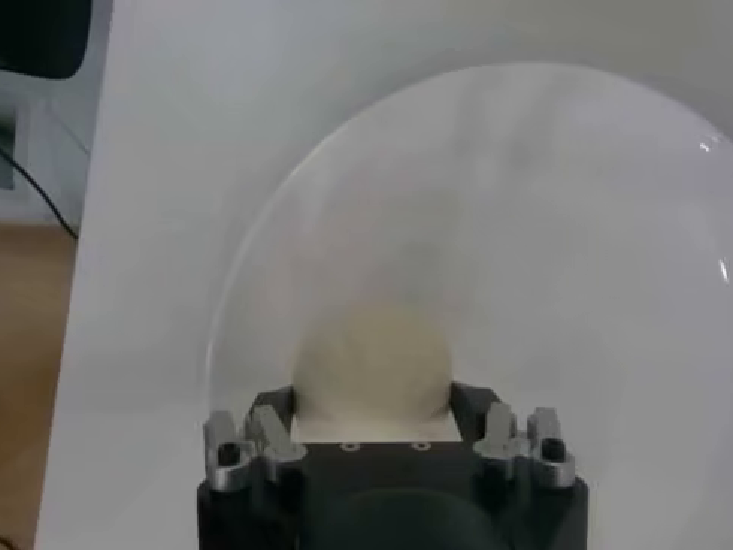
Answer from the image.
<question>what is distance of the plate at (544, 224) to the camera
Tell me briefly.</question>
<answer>10.0 inches, roughly.</answer>
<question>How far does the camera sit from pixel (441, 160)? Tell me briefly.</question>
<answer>That's 9.4 inches.</answer>
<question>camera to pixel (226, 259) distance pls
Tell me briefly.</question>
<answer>Estimated at 9.6 inches.</answer>
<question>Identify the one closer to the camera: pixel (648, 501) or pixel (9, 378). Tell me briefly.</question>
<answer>pixel (648, 501)</answer>
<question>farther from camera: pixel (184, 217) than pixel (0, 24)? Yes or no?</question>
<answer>No.</answer>
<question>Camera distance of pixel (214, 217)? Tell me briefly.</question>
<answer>It's 9.6 inches away.</answer>
